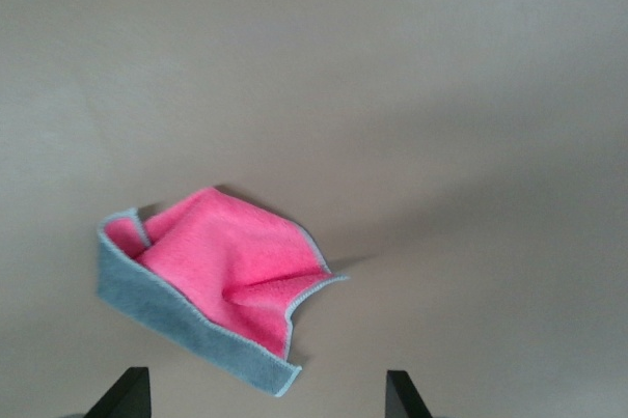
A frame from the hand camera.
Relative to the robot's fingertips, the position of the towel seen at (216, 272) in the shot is higher.
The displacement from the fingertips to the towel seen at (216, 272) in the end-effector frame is 5.4 cm to the left, 0.8 cm up and 16.6 cm forward.
